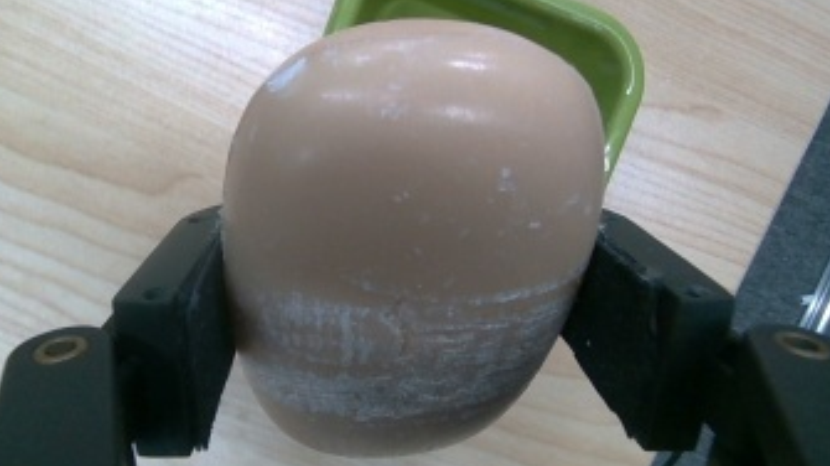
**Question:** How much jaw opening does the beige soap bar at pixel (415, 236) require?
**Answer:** Approximately 5.8 cm.

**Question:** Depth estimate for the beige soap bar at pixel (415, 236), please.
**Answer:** Approximately 7.4 cm.

